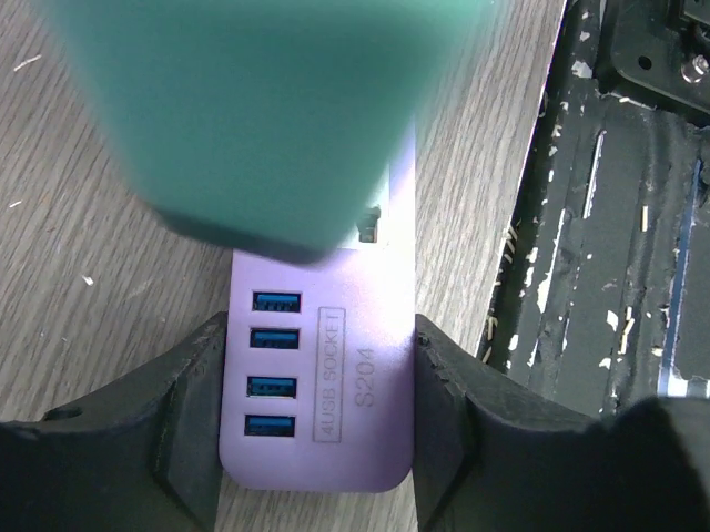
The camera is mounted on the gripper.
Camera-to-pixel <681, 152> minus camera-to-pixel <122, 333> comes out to 2.4 in.
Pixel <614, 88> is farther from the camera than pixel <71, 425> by 5.6 in.
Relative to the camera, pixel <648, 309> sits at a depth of 7.3 in.
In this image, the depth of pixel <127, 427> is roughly 2.6 in.
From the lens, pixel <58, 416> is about 2.7 in away.
